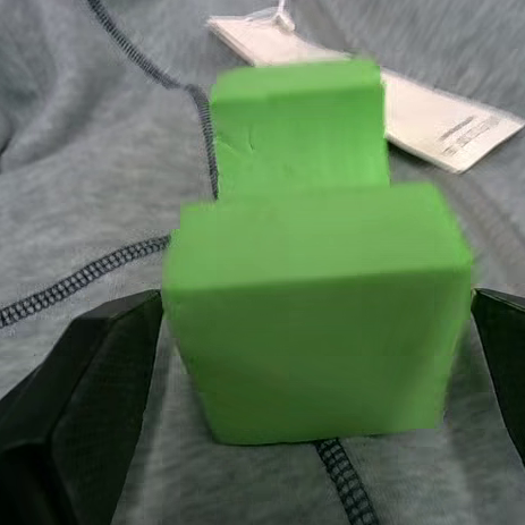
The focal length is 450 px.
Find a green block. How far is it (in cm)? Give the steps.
Position in the image: (318, 307)
Opposite edges: (173, 329), (470, 301)
Size in the image = √((470 - 173)² + (329 - 301)²) = 298 px
Real size ≈ 4.8 cm
Distance = focal length · real size / size in the image = 450 · 4.8 / 298 = 7.2 cm
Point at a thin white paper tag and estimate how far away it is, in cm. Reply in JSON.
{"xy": [443, 128], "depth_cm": 15.2}
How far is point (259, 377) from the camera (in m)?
0.080
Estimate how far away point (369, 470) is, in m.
0.089
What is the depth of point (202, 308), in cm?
7.1
